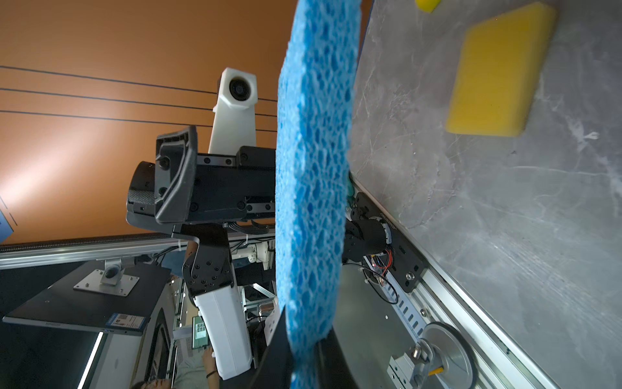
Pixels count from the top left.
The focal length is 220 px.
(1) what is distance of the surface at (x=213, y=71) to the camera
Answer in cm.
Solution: Close to 48 centimetres.
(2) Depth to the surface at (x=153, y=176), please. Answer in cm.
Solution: The surface at (x=153, y=176) sits about 24 centimetres away.
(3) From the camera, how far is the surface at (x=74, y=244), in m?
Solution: 0.55 metres.
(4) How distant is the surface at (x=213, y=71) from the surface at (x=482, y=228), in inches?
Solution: roughly 21 inches
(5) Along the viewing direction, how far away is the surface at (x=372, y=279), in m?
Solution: 0.46 metres from the camera.
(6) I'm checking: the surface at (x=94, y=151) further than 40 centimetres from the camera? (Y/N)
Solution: Y
